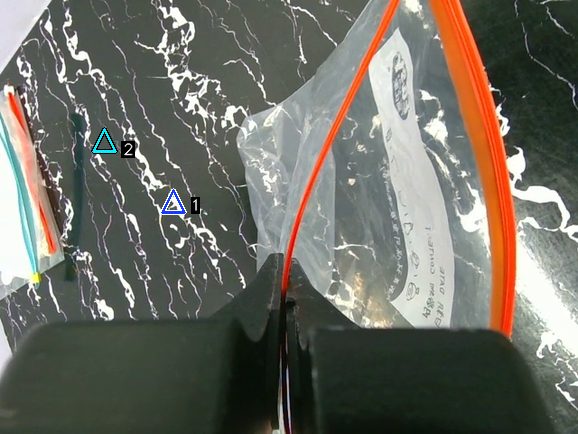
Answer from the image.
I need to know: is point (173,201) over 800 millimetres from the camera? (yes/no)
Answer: no
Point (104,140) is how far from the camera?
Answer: 445 millimetres
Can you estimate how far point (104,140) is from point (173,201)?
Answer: 139 millimetres
